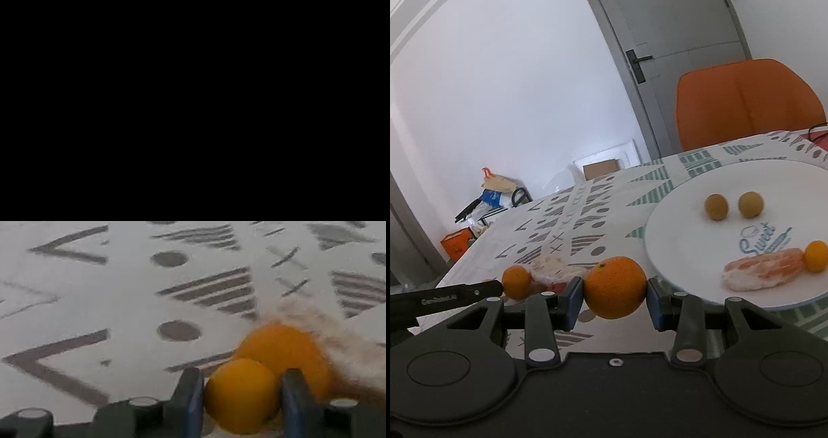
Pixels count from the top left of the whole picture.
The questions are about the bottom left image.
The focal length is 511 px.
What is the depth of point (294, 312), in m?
0.229
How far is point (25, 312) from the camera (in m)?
0.209
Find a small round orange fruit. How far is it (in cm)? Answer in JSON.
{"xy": [242, 397], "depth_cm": 13.4}
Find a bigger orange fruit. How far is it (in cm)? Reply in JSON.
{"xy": [299, 347], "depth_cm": 18.4}
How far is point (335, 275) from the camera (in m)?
0.274
